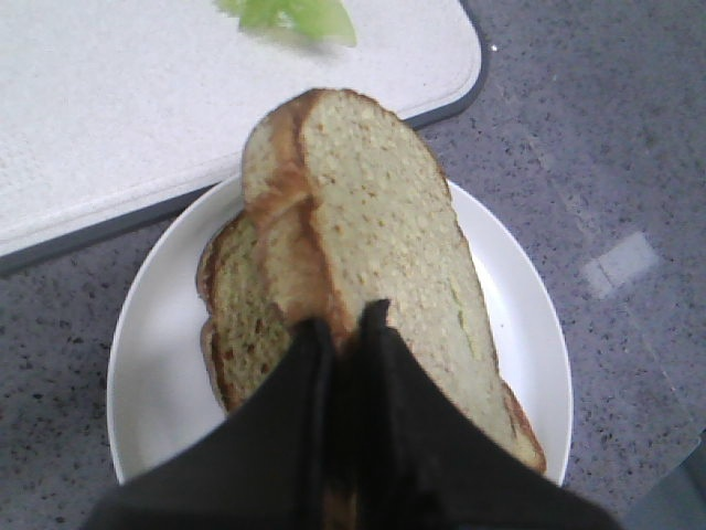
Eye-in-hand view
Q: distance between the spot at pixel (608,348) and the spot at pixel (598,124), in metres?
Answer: Best guess: 0.130 m.
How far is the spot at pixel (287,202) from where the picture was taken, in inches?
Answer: It's 4.9 in away.
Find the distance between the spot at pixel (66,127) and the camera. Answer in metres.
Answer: It's about 0.211 m away.
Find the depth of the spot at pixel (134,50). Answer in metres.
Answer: 0.230 m.
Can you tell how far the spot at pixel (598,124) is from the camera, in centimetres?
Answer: Around 31.6 cm.
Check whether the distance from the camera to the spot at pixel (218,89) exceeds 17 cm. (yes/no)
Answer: yes
